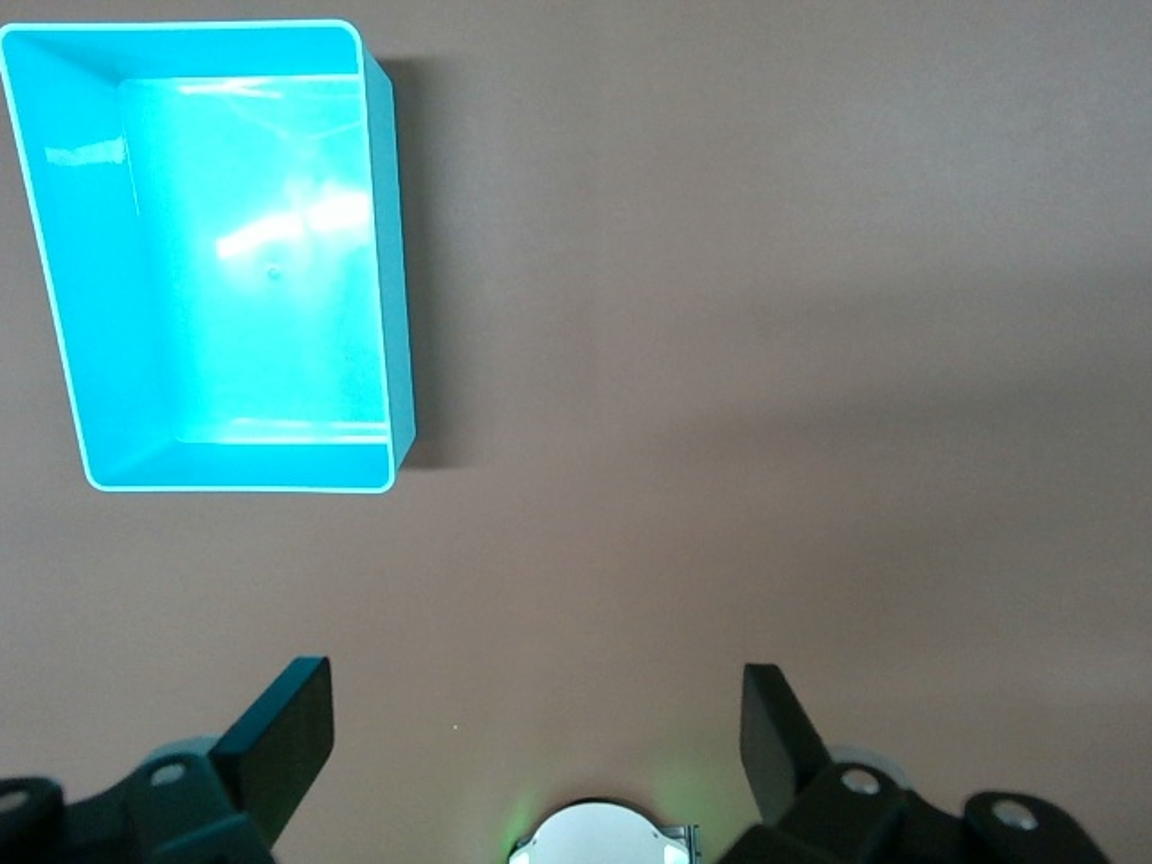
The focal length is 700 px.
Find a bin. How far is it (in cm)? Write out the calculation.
Location: (387, 270)
Edge pixels: (43, 268), (404, 244)
Size in pixels = √((404 − 43)² + (268 − 244)²) = 362 px
Actual size ≈ 26.1 cm
Depth = focal length × actual size / size in pixels = 700 × 26.1 / 362 = 50.5 cm
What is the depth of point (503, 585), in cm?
65.9
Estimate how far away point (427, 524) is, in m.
0.645
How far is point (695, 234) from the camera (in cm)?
57.0
